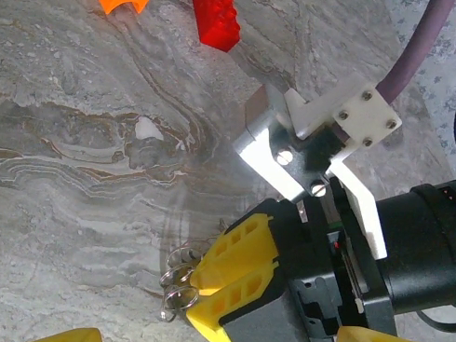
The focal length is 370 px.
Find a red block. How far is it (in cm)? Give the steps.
Location: (215, 12)
Edges: (197, 21), (235, 14)
Size in the image = sqrt((235 - 197)**2 + (21 - 14)**2) = 39 px
Actual size ~ 3.4 cm
Depth = focal length * actual size / size in the image = 370 * 3.4 / 39 = 32.3 cm
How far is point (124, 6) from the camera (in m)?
0.27
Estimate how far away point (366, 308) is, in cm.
13.8
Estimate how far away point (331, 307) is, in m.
0.16
